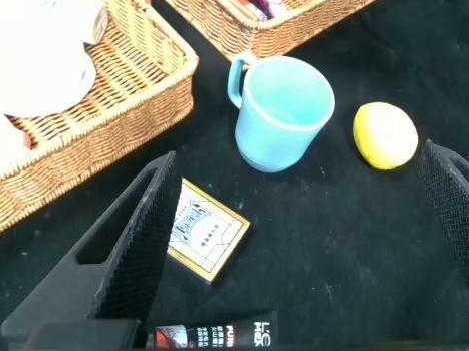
Question: Width of the yellow lemon please. (Unit: cm) Round it. Leave out the unit.
Answer: 7

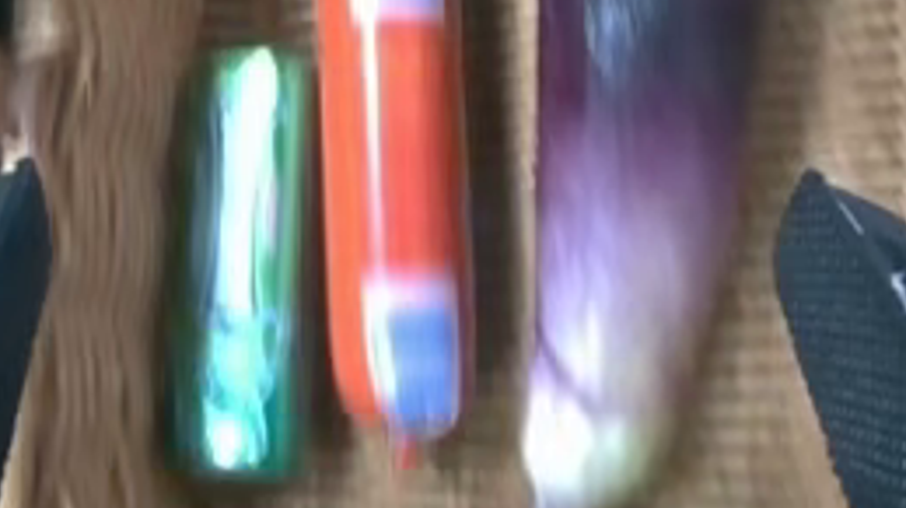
Question: Width of the green gum pack please. (Unit: cm) Round it. Leave out the unit.
Answer: 3

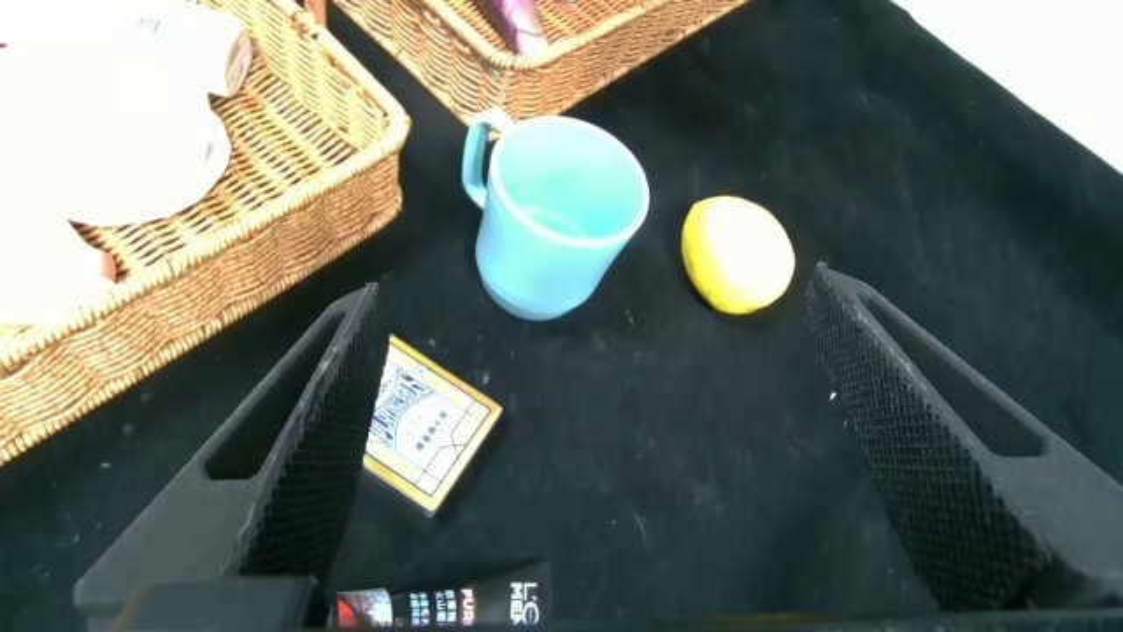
Question: Width of the lemon please. (Unit: cm) Round it. Leave out the unit.
Answer: 7

